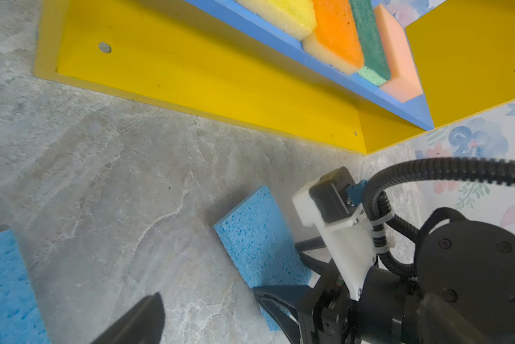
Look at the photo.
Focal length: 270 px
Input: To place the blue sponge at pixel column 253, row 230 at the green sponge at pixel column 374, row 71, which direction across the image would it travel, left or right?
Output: right
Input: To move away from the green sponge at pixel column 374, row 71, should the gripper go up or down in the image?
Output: down
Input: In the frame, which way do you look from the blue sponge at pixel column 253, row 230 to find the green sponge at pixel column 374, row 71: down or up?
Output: up
